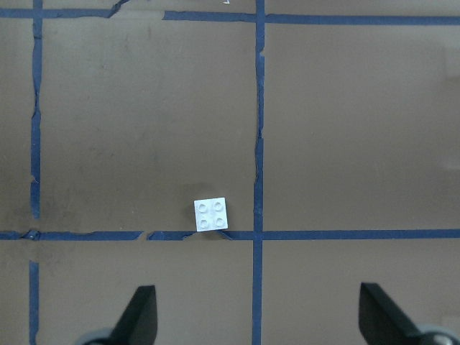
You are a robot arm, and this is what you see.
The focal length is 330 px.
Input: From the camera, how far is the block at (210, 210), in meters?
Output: It's 0.337 m away.
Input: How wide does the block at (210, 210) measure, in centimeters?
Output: I'd put it at 3.0 cm.
